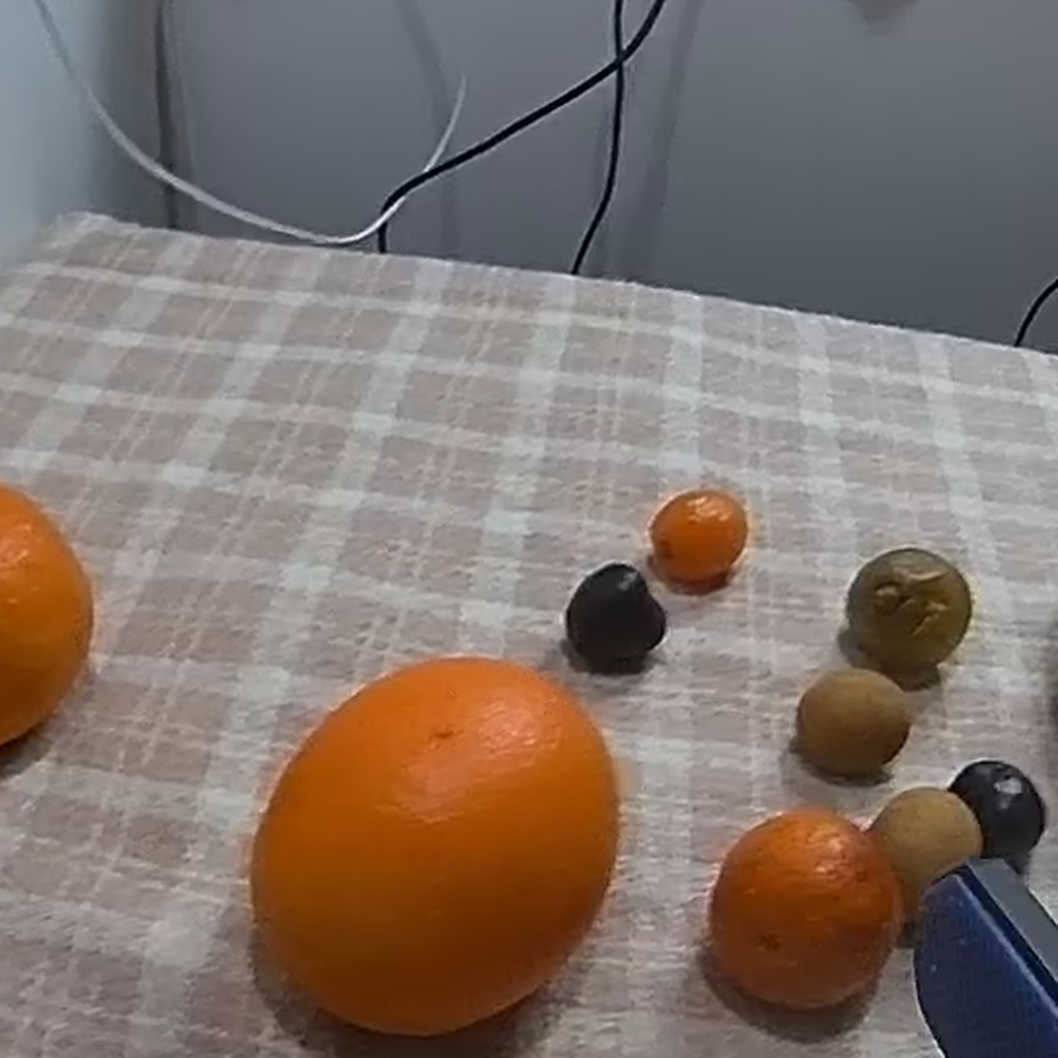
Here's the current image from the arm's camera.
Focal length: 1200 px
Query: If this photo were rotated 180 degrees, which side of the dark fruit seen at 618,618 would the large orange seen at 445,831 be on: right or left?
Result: right
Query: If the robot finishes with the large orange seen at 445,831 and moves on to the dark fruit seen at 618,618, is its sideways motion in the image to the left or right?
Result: right
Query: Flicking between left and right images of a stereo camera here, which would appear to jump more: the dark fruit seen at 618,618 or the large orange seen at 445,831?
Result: the large orange
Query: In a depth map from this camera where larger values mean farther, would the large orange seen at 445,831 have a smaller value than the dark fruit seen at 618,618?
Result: yes
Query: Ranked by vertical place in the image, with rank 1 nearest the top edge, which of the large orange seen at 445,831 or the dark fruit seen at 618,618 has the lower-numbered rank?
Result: the dark fruit
